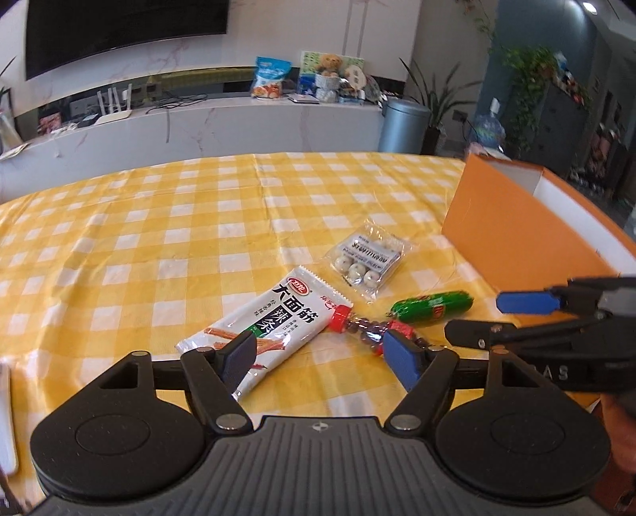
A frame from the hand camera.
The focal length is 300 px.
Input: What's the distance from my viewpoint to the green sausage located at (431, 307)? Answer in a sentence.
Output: The depth of the green sausage located at (431, 307) is 0.237 metres.
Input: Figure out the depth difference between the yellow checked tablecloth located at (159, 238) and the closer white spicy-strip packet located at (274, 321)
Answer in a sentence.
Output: From the viewpoint, the yellow checked tablecloth located at (159, 238) is farther than the white spicy-strip packet located at (274, 321) by approximately 0.072 metres.
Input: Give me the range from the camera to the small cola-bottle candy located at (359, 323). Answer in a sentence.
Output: The small cola-bottle candy located at (359, 323) is at a depth of 0.218 metres.
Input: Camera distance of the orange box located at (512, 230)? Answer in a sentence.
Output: The distance from the camera to the orange box located at (512, 230) is 0.256 metres.
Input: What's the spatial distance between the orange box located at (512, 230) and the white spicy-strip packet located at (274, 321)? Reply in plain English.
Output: Straight-line distance, the orange box located at (512, 230) to the white spicy-strip packet located at (274, 321): 0.248 metres.
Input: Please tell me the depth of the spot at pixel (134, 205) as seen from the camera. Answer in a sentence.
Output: In this image, the depth of the spot at pixel (134, 205) is roughly 0.336 metres.
